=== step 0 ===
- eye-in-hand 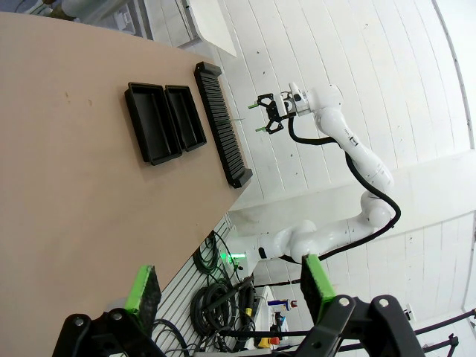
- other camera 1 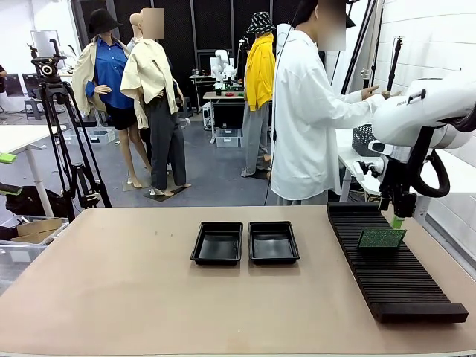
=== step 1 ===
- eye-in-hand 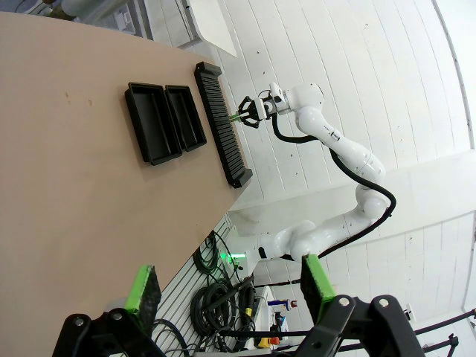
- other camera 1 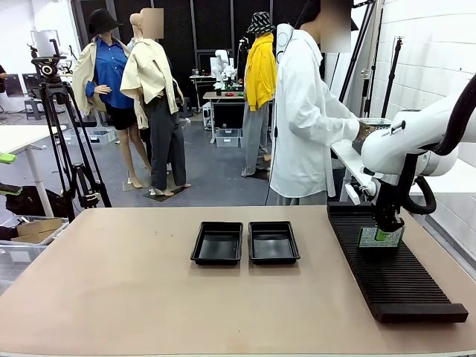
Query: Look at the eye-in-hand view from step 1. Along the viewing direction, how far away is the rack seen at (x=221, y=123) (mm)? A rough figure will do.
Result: 987 mm
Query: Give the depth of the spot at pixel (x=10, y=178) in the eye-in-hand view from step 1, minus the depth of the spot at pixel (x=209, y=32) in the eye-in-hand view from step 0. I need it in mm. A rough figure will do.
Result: -946 mm
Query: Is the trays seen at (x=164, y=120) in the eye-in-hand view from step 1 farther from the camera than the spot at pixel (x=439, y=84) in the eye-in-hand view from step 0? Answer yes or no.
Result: no
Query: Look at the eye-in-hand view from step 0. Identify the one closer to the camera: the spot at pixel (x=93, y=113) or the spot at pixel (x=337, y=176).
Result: the spot at pixel (x=93, y=113)
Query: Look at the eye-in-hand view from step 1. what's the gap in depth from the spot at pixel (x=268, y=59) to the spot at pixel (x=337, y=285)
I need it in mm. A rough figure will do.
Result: 359 mm
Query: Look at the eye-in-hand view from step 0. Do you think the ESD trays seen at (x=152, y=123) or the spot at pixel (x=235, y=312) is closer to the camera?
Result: the ESD trays seen at (x=152, y=123)
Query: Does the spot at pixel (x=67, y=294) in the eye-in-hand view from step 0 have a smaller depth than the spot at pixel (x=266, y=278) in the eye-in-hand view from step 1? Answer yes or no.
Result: yes
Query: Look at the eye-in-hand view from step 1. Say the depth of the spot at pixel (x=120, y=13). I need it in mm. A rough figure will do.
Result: 1951 mm
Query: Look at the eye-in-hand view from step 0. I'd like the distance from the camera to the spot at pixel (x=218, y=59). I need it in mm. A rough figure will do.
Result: 2086 mm
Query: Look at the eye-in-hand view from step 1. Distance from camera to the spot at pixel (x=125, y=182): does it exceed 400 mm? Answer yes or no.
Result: yes
